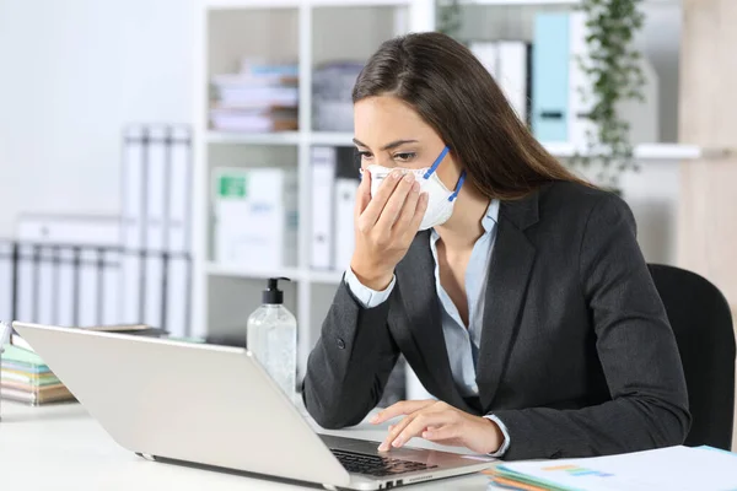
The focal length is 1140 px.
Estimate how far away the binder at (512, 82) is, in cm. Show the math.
Edge pixels: (522, 41), (522, 121)
Actual span ~ 22.0 cm
Span in pixels = 121 - 41 = 80 px
Depth = focal length * actual span / span in pixels = 1140 * 22.0 / 80 = 313.5 cm
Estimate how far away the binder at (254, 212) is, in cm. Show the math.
Edge pixels: (254, 168), (254, 267)
Actual span ~ 31.0 cm
Span in pixels = 267 - 168 = 99 px
Depth = focal length * actual span / span in pixels = 1140 * 31.0 / 99 = 357.0 cm
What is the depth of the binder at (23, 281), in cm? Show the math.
Edge pixels: (25, 242), (24, 320)
Actual span ~ 29.2 cm
Span in pixels = sqrt((25 - 24)**2 + (320 - 242)**2) = 78 px
Depth = focal length * actual span / span in pixels = 1140 * 29.2 / 78 = 426.8 cm
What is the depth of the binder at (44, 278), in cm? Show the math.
Edge pixels: (44, 243), (44, 322)
Actual span ~ 29.4 cm
Span in pixels = 322 - 243 = 79 px
Depth = focal length * actual span / span in pixels = 1140 * 29.4 / 79 = 424.3 cm
